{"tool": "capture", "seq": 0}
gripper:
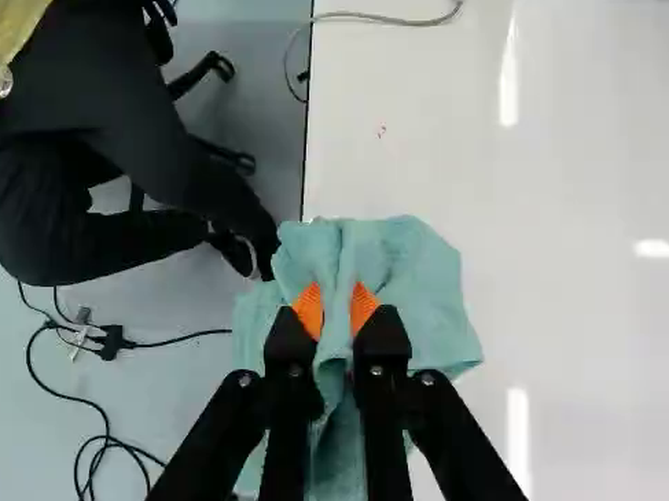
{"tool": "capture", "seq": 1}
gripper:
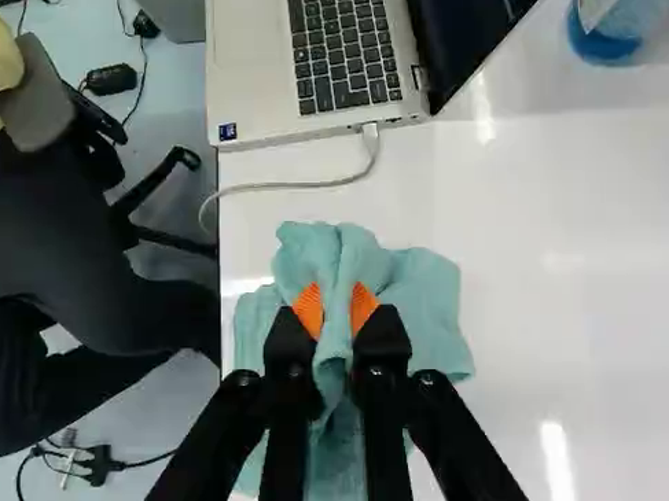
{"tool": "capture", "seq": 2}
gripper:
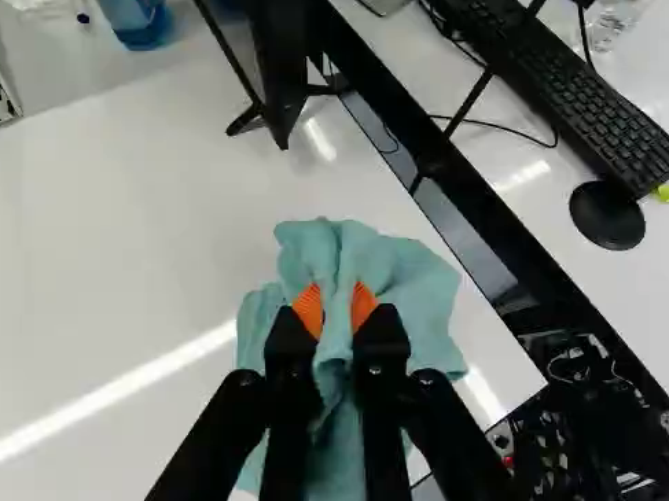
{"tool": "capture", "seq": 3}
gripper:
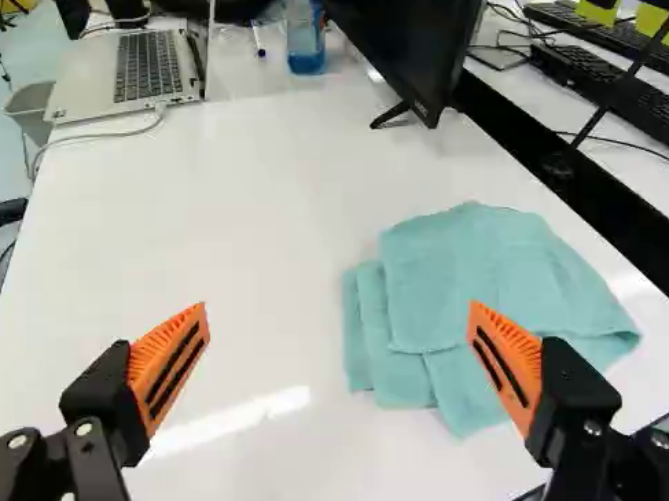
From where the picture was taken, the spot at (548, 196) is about 39.5 centimetres away.
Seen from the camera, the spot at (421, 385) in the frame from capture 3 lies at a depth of 24.9 centimetres.
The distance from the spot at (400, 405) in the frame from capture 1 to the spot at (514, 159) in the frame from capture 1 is 28.2 centimetres.
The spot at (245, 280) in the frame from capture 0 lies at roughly 110.2 centimetres from the camera.
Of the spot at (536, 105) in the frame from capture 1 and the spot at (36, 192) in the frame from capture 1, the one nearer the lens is the spot at (536, 105) in the frame from capture 1.
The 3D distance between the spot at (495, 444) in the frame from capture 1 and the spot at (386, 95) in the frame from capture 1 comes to 32.0 centimetres.
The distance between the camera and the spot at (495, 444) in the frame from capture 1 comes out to 26.4 centimetres.
